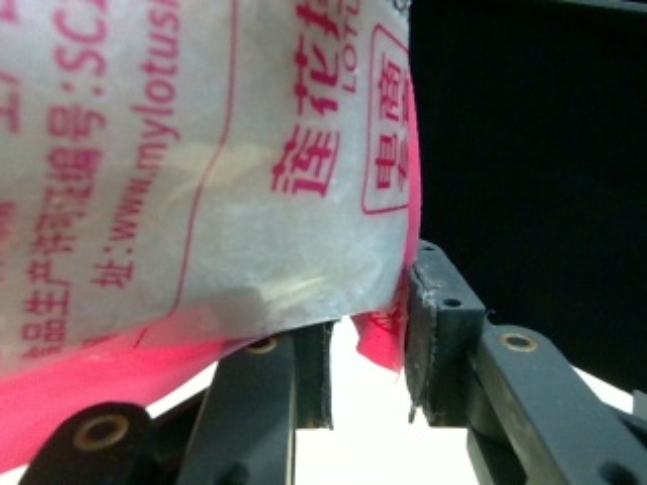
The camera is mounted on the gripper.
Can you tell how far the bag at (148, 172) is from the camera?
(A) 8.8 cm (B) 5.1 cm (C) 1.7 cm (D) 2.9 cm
B

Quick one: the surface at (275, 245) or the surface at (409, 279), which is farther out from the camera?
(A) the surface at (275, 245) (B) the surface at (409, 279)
B

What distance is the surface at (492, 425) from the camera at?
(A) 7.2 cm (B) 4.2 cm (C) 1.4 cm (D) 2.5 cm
A

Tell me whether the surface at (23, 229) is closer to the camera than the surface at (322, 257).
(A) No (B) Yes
B

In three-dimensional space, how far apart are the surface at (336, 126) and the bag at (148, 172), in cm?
2.7 cm

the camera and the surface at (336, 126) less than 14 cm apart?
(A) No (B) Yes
B

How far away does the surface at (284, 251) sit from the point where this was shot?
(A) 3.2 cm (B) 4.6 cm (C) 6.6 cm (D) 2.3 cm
C

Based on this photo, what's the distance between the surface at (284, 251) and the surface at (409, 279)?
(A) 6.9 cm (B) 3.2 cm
B

